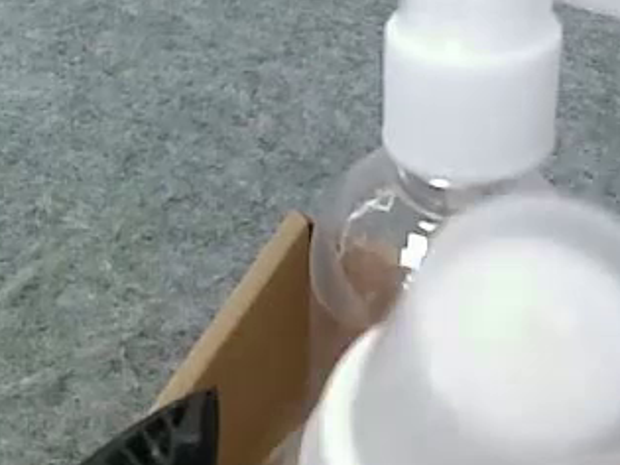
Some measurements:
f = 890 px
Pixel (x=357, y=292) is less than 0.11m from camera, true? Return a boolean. False
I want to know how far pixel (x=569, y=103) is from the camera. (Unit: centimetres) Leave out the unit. 29.6
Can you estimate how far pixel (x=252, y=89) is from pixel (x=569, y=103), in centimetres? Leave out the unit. 10.6
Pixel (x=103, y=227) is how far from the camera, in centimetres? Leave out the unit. 25.7
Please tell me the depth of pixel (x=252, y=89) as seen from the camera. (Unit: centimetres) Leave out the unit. 29.6
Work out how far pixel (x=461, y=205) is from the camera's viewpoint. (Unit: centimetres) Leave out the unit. 12.5
